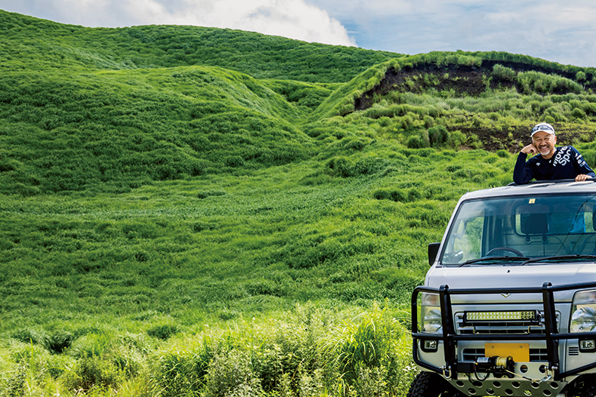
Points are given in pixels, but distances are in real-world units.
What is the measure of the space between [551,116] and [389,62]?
1725 cm

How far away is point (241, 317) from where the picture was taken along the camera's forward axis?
51.1ft

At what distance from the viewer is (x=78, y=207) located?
34.3 meters

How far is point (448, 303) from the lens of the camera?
6.34 metres

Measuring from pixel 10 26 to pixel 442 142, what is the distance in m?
59.8

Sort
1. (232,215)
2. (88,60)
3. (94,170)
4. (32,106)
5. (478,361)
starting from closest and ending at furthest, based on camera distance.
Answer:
1. (478,361)
2. (232,215)
3. (94,170)
4. (32,106)
5. (88,60)

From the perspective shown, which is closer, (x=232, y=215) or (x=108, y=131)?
(x=232, y=215)

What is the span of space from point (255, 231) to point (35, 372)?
1564cm

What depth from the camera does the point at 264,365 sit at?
10.2 meters

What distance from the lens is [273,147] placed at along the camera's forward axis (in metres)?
44.4

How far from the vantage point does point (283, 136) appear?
152 ft

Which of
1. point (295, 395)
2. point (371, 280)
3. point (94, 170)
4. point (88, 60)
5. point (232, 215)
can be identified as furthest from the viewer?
point (88, 60)

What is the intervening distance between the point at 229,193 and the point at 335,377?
26438 millimetres

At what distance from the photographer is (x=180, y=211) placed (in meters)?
32.3

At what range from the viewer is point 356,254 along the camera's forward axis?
23.6 metres

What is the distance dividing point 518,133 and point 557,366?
38478mm

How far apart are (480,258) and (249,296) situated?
14431mm

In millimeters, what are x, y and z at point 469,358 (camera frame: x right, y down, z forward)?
(1598, 1498, 6357)

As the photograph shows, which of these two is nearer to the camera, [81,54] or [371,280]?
[371,280]

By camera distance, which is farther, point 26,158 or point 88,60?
point 88,60

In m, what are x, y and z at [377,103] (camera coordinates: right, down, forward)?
(6.12, -7.31, 53.22)

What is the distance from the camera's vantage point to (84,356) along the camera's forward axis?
1417 cm

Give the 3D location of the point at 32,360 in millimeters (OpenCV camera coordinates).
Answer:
(-4595, 2823, 12507)
